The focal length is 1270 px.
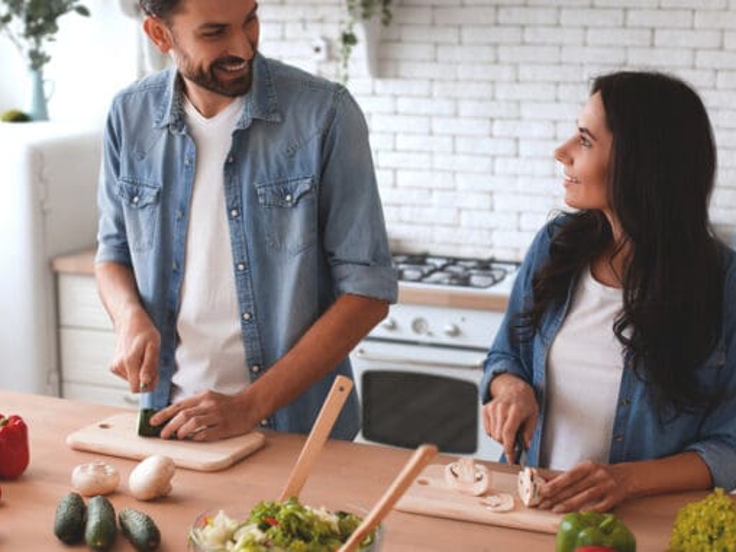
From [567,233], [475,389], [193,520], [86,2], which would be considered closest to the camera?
[193,520]

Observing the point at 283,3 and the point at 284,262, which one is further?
the point at 283,3

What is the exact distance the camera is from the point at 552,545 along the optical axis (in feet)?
6.38

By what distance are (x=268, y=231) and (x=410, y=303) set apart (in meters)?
1.54

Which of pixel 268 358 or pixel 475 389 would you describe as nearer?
pixel 268 358

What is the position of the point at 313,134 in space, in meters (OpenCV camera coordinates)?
(-0.11, -0.28, 2.52)

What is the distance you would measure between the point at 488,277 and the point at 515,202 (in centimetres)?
41

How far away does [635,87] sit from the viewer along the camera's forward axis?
89.3 inches

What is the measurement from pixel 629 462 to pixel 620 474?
98 millimetres

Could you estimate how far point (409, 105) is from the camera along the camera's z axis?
15.0 ft

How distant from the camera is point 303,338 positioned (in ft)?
8.21

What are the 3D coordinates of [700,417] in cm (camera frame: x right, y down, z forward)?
(59, 25, 227)

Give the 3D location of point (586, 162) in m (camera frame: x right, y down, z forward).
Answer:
(0.39, -0.20, 2.29)

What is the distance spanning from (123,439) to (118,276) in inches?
18.2

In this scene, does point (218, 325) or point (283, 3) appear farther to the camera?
point (283, 3)

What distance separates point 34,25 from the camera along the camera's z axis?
465 centimetres

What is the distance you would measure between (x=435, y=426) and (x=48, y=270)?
58.5 inches

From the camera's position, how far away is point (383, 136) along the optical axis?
4635 millimetres

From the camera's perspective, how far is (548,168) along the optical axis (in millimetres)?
4422

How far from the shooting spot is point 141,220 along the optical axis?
8.59 ft

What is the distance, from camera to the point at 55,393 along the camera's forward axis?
4577mm

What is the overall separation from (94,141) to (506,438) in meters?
2.80

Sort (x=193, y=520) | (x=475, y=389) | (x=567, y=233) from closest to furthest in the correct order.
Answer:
(x=193, y=520), (x=567, y=233), (x=475, y=389)
